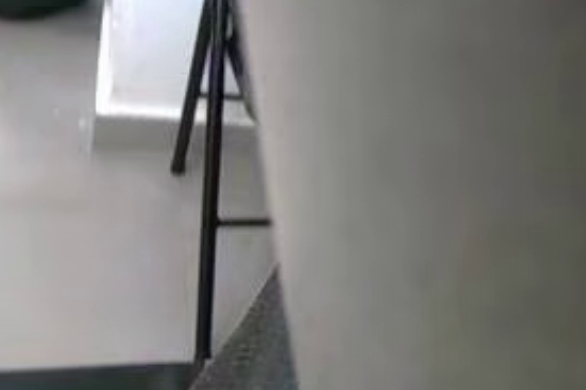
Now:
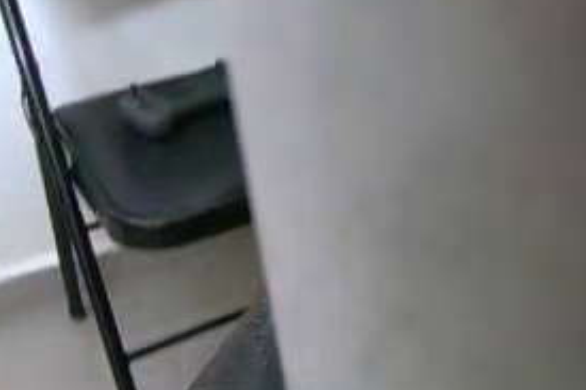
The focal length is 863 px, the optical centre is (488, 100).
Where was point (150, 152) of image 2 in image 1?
hidden
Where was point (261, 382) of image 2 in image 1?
on the gripper
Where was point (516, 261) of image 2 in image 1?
out of view
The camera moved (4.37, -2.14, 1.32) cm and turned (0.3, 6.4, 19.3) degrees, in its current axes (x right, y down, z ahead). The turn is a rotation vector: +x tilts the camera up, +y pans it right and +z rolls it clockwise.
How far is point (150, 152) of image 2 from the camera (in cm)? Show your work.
Match in image 1: hidden, so can't triangulate
Estimated depth: about 93.2 cm
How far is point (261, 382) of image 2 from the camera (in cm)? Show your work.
Match in image 1: it moves with the camera, so can't triangulate
Estimated depth: about 7.0 cm
